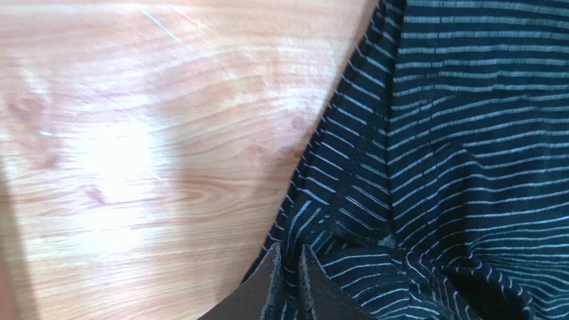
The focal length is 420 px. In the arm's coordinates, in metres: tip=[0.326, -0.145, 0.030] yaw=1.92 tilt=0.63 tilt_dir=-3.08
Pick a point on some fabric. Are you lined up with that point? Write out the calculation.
Fabric: pixel (491, 206)
Spot straight below the gripper: (283, 239)
Offset right in the image: about 0.083 m
Offset up in the image: about 0.012 m
Image right, in the arm's axes = (cos(yaw), sin(yaw)) = (cos(1.92), sin(1.92)) = (-0.342, 0.940)
Image up, in the arm's axes = (-sin(yaw), cos(yaw)) = (-0.940, -0.342)
Move = offset right * image right + offset up * image up = 0.083 * (-0.342, 0.940) + 0.012 * (-0.940, -0.342) = (-0.040, 0.074) m
New position = tip + move = (0.326, -0.145) + (-0.040, 0.074) = (0.286, -0.071) m
Distance to move = sqrt((-0.040)^2 + 0.074^2) = 0.084 m
Lined up (within 0.02 m)? 0.084 >= 0.02, so no
